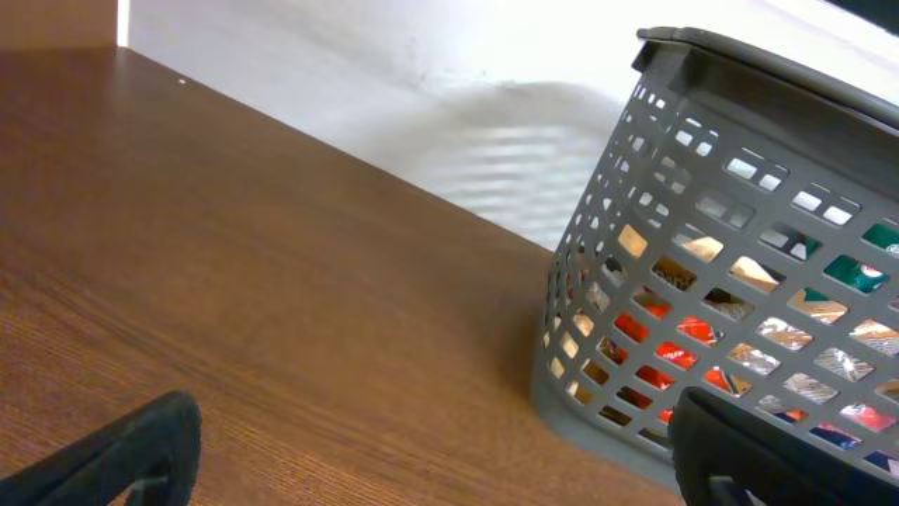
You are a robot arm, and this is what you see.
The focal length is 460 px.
### How far is the basket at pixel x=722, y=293 from my fingertips?
A. 22.8 cm
B. 33.4 cm
C. 49.0 cm
D. 15.6 cm
A. 22.8 cm

